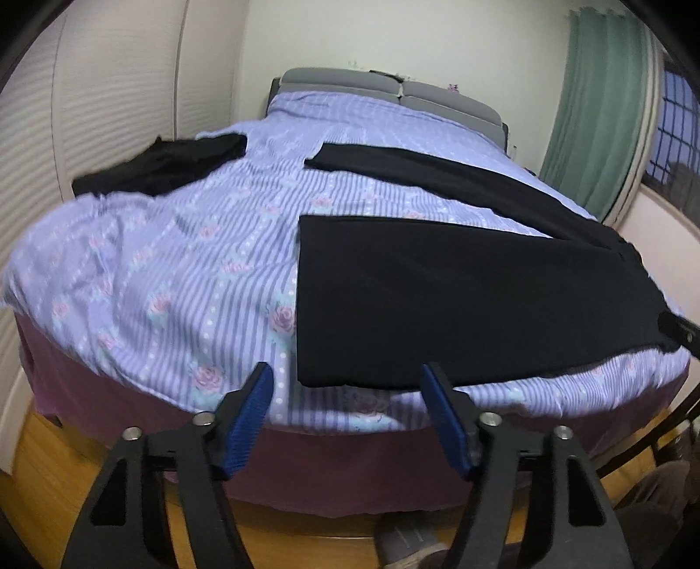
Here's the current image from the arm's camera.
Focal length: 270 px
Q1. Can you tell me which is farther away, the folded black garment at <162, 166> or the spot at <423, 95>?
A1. The spot at <423, 95> is farther.

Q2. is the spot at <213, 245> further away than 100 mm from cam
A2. yes

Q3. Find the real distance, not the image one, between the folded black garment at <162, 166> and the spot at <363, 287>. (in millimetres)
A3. About 330 mm, straight-line.

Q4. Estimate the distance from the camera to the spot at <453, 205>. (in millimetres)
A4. I'd estimate 343 mm.

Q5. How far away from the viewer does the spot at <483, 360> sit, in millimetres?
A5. About 156 mm.

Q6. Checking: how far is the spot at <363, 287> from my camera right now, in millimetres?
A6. Maybe 179 mm.

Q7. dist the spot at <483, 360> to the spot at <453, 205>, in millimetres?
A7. Around 261 mm.

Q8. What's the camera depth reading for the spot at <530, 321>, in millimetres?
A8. Estimated at 191 mm.

